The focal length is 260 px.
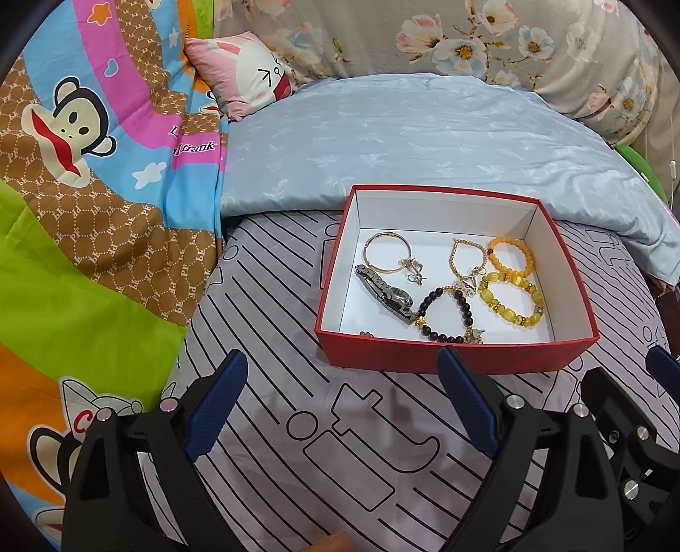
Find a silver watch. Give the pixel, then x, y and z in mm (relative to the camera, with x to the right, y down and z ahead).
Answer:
(389, 292), at (47, 16, 246)

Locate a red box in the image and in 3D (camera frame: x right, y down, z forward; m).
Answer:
(496, 359), at (0.114, 0.062, 0.160)

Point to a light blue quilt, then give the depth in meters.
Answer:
(425, 136), 0.420 meters

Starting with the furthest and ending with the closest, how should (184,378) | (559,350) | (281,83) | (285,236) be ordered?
(281,83) > (285,236) > (184,378) > (559,350)

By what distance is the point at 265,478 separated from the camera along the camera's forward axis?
0.515 feet

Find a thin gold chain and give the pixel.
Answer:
[465, 261]

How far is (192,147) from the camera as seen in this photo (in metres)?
0.414

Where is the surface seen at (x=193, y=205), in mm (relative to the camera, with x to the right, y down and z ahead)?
(-222, -106, 340)

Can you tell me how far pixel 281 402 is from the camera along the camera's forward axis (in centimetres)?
20.0

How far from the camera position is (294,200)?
1.103 ft

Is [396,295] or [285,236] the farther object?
[285,236]

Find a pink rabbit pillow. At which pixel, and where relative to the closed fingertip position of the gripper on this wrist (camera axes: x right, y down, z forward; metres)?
(251, 71), offset (-0.276, -0.668, 0.464)

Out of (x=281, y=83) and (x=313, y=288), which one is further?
(x=281, y=83)

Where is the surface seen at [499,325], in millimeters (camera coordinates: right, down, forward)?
(154, 48, 216)

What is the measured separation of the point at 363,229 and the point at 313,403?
214 millimetres

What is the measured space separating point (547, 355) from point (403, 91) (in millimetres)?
833

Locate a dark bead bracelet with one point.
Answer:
[446,314]

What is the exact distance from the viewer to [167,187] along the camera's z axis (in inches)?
13.23

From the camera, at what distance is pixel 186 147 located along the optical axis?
411 mm

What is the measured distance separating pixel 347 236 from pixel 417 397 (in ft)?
0.540

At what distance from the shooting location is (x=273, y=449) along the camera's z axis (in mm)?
173

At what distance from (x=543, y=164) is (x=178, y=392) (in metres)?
0.646

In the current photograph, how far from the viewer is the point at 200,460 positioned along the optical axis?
16.4cm
